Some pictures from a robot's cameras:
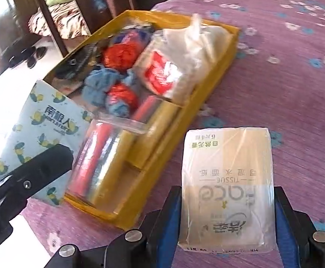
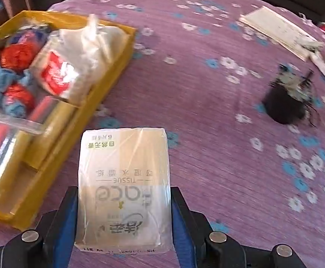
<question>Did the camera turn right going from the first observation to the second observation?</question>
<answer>Yes.</answer>
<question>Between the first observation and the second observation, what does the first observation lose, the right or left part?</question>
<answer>Right.</answer>
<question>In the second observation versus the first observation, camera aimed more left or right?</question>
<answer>Right.</answer>
